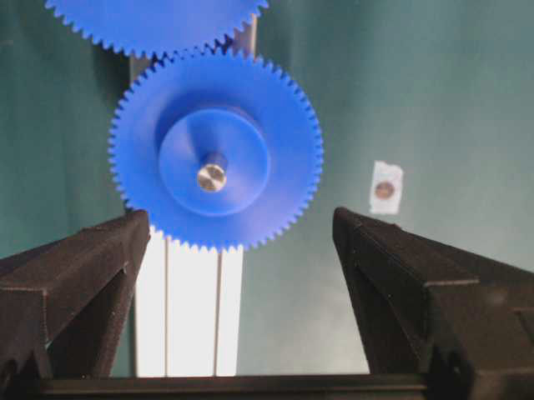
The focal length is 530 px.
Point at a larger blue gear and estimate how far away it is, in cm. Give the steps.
Pixel: (197, 106)
Opposite edges: (112, 127), (320, 170)
Apparent size = √((320 − 112)² + (170 − 127)²) = 212 px
Actual size ≈ 10.1 cm
Distance from the camera = focal length × actual size / apparent size = 530 × 10.1 / 212 = 25.2 cm
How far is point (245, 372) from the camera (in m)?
0.366
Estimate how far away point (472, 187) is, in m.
0.316
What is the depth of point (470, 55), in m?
0.287
